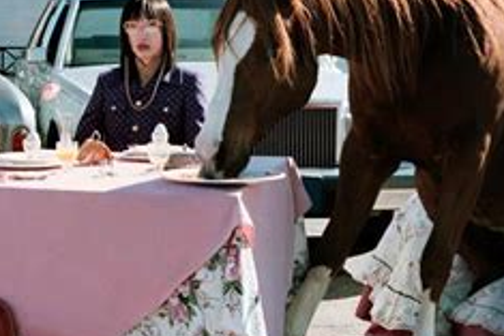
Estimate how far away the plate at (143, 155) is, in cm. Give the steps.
Endpoints: (114, 155), (194, 149)
Actual size: about 31.8 cm
Size in pixels = sqrt((194 - 114)^2 + (155 - 149)^2) = 80 px
Focal length: about 1200 px
Distance = focal length * actual size / size in pixels = 1200 * 31.8 / 80 = 477.0 cm
